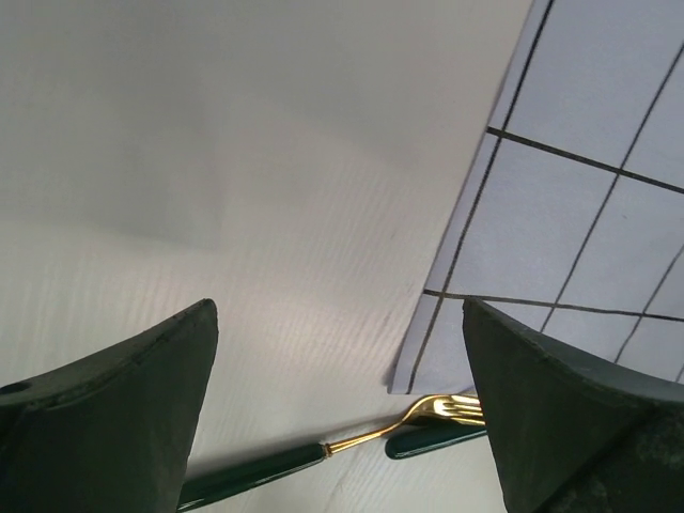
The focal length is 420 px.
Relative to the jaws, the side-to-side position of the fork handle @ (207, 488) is 0.068 meters to the left.
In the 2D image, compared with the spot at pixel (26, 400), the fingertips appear higher.
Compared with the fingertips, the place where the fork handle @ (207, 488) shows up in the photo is lower.
